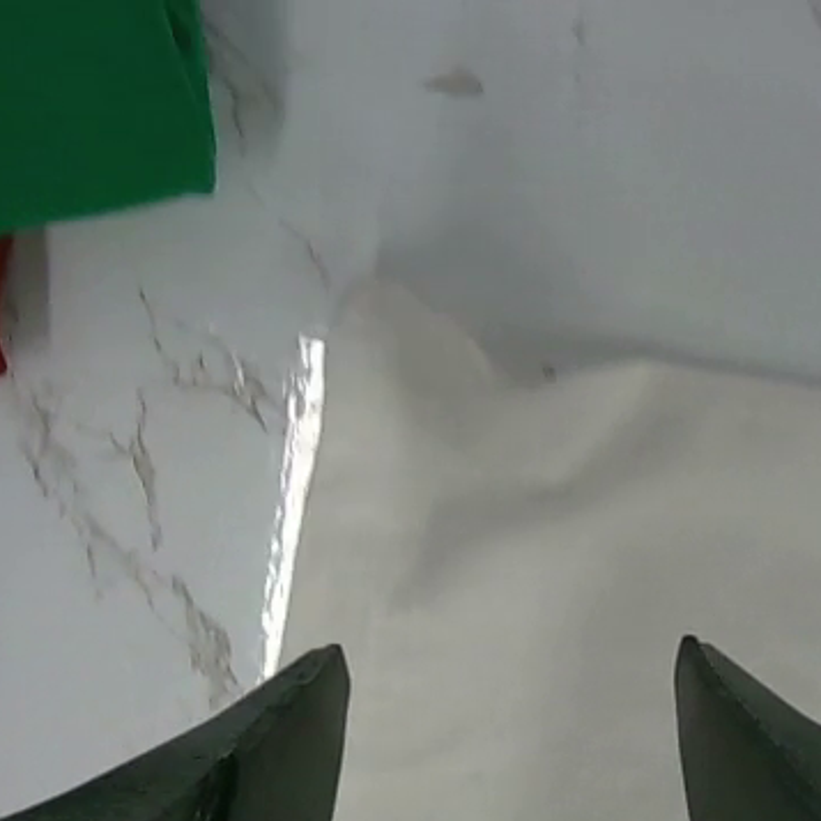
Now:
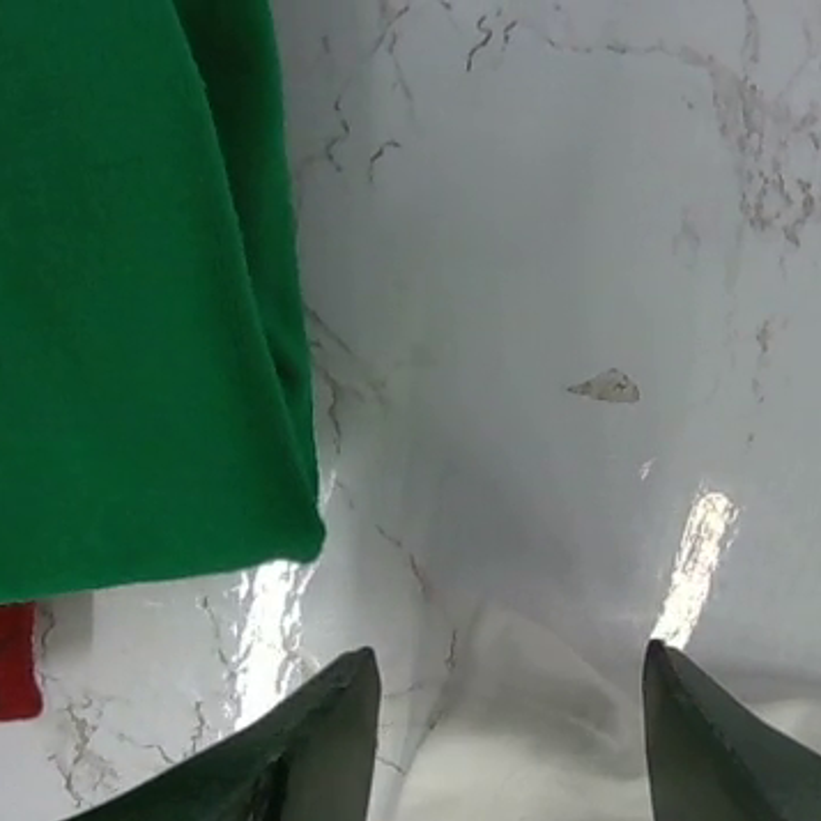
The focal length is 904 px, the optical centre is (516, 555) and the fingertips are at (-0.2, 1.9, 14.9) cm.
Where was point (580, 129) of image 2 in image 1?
out of view
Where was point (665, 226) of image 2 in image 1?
out of view
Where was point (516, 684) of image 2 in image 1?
[403, 354]
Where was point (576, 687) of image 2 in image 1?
[461, 360]
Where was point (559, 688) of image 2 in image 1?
[445, 360]
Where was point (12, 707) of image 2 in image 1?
out of view
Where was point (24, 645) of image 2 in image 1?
out of view
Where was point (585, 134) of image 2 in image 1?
out of view
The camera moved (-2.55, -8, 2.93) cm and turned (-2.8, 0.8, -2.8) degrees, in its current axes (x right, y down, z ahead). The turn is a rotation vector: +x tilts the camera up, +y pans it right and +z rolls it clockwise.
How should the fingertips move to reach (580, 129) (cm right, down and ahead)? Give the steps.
Same point in image 1: out of view, so can't triangulate
Depth ≈ 13.7 cm
Right of the camera = (x - centre x) · depth / focal length = (580 - 516) · 13.7 / 904 = 1.0 cm
Down from the camera = (y - centre y) · depth / focal length = (129 - 555) · 13.7 / 904 = -6.5 cm
Offset = (right, down, depth) - fingertips = (1.0, -6.5, 13.7) - (-0.2, 1.9, 14.9) = (1.2, -8.4, -1.2) cm
Would closing now pinch that exact spot? no
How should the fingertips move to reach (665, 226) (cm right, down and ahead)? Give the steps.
Same point in image 1: out of view, so can't triangulate
Depth ≈ 14.3 cm
Right of the camera = (x - centre x) · depth / focal length = (665 - 516) · 14.3 / 904 = 2.4 cm
Down from the camera = (y - centre y) · depth / focal length = (226 - 555) · 14.3 / 904 = -5.2 cm
Offset = (right, down, depth) - fingertips = (2.4, -5.2, 14.3) - (-0.2, 1.9, 14.9) = (2.6, -7.1, -0.6) cm
Would closing now pinch that exact spot? no
